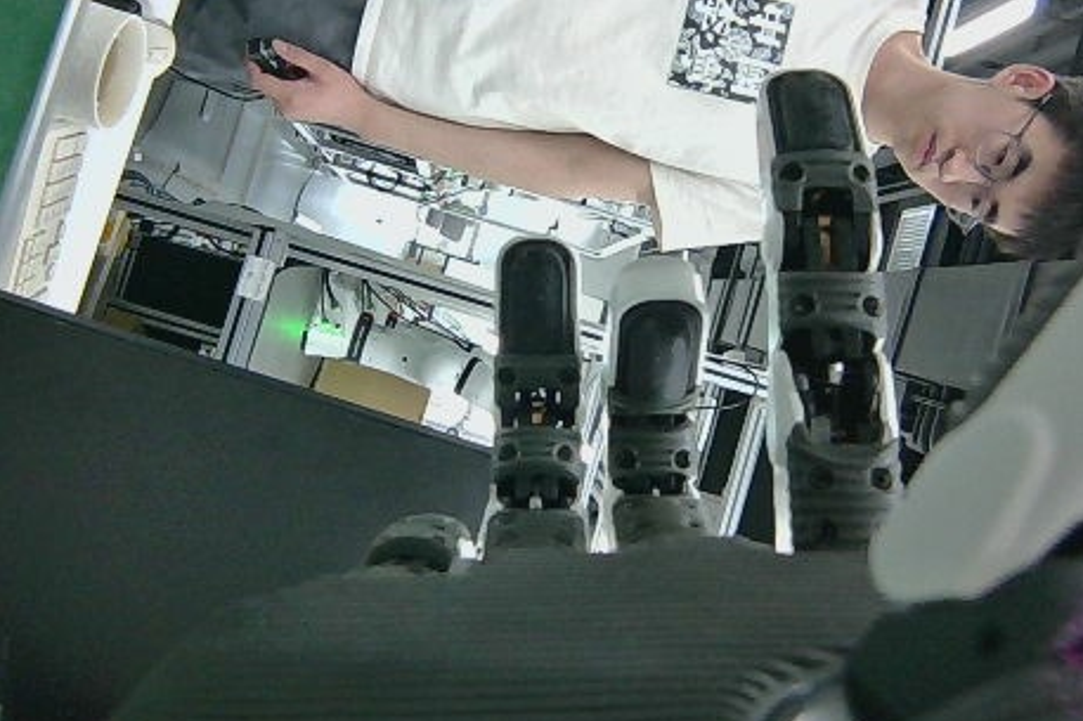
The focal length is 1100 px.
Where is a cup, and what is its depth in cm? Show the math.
Pixel: (121, 50)
Edges: (91, 126), (133, 16)
Size in the image = sqrt((133 - 91)^2 + (126 - 16)^2) = 118 px
Actual size ≈ 8.6 cm
Depth = focal length * actual size / size in the image = 1100 * 8.6 / 118 = 80.2 cm
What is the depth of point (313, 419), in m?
0.537
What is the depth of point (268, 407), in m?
0.537
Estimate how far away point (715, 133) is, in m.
1.263
